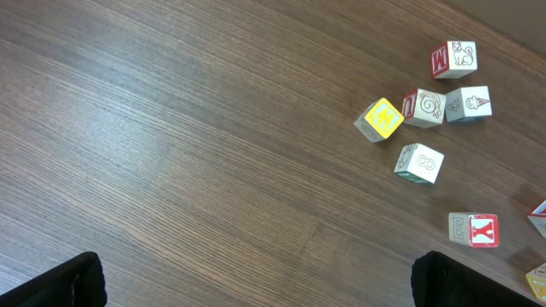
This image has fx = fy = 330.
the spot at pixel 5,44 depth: 32 centimeters
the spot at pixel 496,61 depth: 37 centimeters
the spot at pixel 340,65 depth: 35 centimeters
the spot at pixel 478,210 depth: 35 centimeters
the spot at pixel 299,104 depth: 34 centimeters
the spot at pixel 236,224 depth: 32 centimeters
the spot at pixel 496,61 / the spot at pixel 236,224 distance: 34 centimeters
